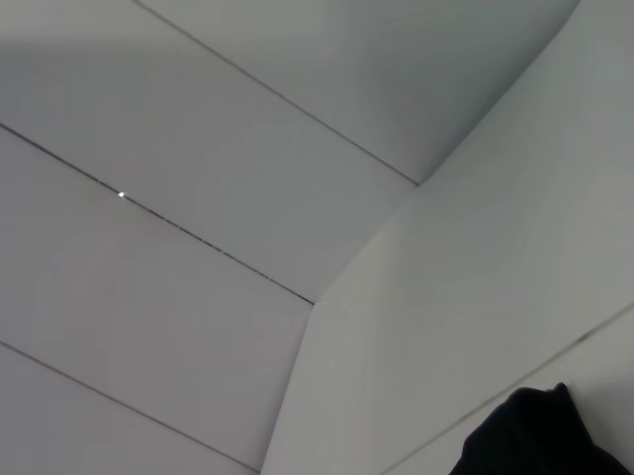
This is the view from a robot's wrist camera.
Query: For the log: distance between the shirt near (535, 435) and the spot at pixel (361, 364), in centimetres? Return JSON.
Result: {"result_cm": 48.4}
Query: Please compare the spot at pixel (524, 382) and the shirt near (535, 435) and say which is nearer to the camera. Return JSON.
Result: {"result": "shirt near (535, 435)"}
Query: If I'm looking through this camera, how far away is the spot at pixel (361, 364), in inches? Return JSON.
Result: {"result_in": 34.1}
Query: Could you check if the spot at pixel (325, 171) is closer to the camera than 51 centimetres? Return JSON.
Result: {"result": false}
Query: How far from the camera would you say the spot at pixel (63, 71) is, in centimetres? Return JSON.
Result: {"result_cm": 103.7}
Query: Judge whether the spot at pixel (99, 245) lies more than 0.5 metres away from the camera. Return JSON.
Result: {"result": true}
